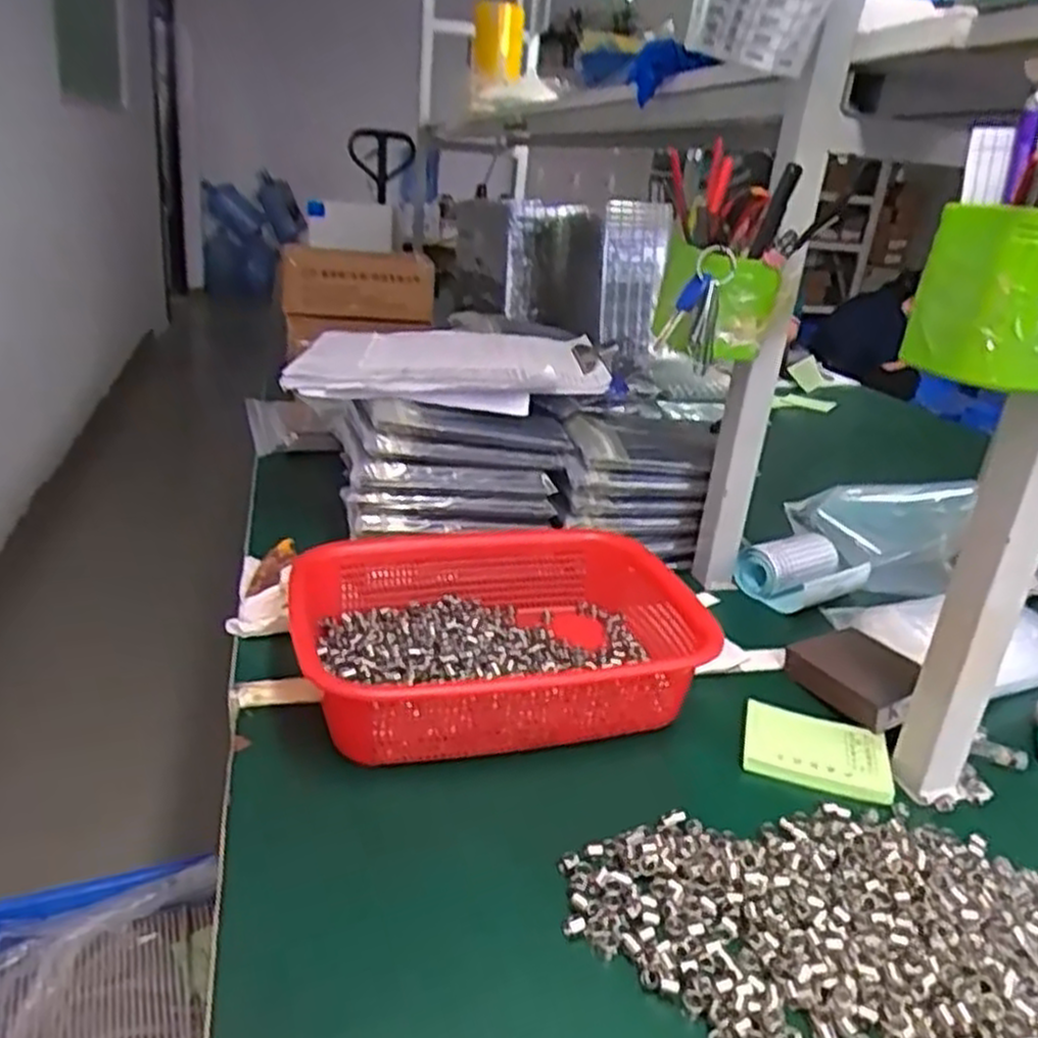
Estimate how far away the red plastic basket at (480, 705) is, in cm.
60.2
